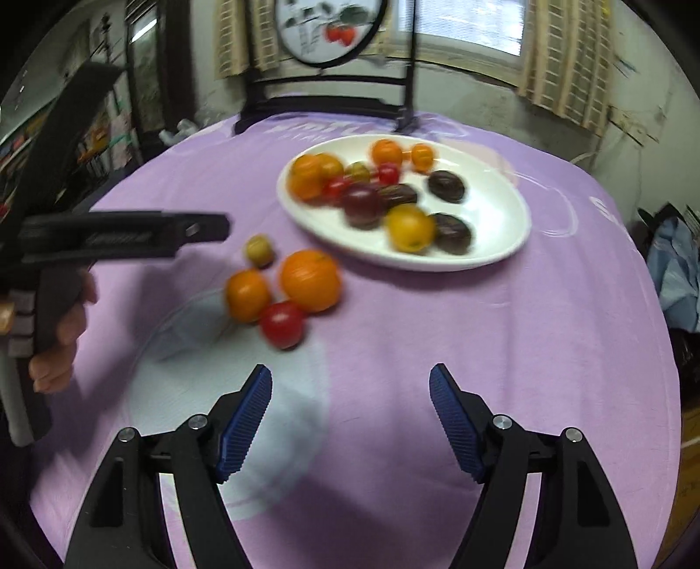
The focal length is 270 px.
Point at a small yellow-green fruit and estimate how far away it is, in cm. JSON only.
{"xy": [258, 249], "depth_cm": 20.0}
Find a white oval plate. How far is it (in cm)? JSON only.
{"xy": [494, 205], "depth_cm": 26.2}
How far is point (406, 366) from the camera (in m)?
0.164
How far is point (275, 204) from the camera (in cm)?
26.8
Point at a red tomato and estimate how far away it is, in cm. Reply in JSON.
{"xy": [282, 324], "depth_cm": 15.6}
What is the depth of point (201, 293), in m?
0.198
